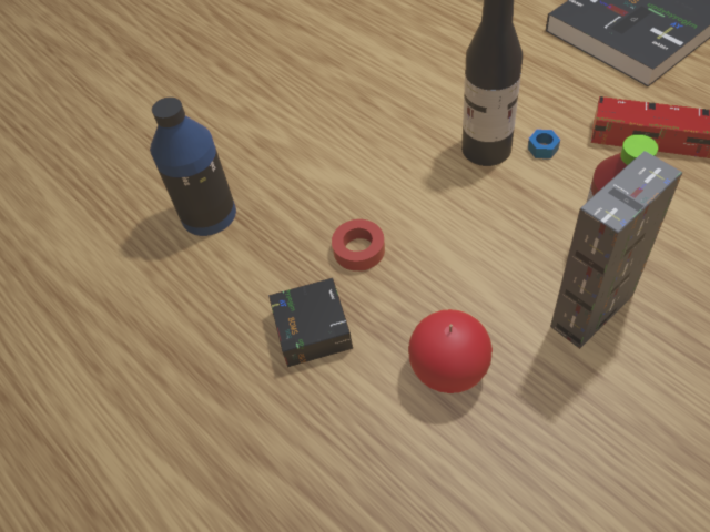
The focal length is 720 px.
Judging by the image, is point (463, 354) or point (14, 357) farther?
point (14, 357)

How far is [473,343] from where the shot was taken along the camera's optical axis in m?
0.64

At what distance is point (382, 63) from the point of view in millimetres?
980

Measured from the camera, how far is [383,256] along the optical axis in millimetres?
788

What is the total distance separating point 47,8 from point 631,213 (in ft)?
3.15

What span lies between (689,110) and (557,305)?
32.4 cm

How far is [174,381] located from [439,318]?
10.72 inches

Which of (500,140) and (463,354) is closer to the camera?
(463,354)

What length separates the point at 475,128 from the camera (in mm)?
812

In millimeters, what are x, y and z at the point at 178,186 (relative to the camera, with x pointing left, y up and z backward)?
(185, 83, -762)

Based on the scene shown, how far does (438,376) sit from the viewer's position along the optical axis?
642 mm

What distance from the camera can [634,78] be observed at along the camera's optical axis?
3.015 feet

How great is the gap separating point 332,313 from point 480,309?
15.3cm

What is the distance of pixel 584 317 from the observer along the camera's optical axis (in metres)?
0.66

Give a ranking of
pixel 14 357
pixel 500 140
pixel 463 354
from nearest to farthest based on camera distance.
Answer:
pixel 463 354 < pixel 14 357 < pixel 500 140

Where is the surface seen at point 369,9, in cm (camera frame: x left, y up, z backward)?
(-2.2, 37.4, -105.4)

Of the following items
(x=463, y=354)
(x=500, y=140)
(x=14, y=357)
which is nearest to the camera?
(x=463, y=354)

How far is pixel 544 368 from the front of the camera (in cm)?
69.3

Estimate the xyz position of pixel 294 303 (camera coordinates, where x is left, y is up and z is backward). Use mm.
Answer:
(60, -37, -725)

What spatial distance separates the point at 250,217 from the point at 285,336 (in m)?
0.19

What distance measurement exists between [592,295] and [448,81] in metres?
0.42

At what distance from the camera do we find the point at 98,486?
0.67m
